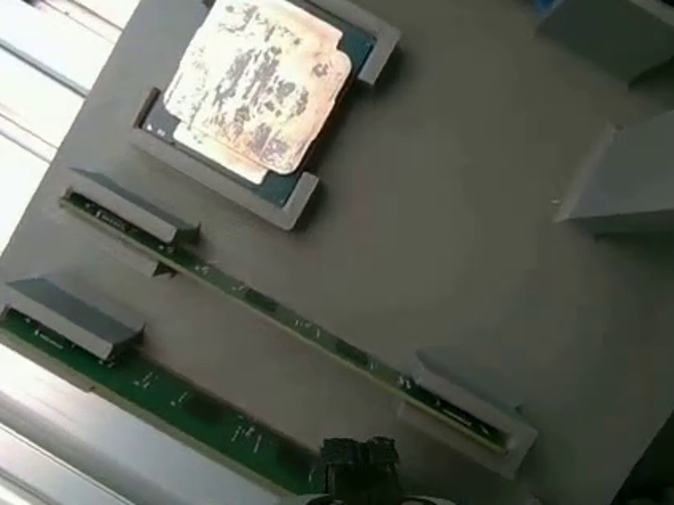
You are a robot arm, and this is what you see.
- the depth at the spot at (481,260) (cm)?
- 18.9 cm
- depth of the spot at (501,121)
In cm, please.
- 18.7 cm
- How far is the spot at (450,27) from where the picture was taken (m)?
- 0.186 m
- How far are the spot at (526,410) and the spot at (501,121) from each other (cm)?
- 8.7 cm
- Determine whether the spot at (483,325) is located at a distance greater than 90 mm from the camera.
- yes
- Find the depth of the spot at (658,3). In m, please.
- 0.151 m
